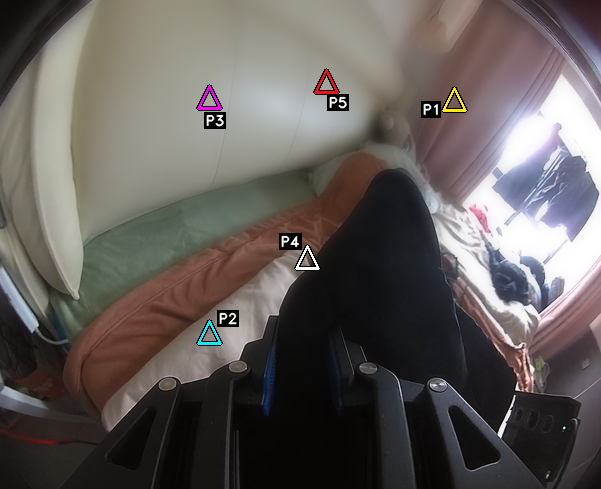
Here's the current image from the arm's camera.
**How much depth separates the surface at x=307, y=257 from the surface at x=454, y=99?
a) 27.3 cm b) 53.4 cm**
b

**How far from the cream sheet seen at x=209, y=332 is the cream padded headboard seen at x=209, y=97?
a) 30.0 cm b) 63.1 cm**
a

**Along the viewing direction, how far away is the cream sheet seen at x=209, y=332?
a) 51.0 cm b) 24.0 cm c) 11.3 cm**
b

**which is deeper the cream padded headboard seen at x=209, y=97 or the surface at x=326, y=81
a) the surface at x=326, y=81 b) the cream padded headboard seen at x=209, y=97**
a

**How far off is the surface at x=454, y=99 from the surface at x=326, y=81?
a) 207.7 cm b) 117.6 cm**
b

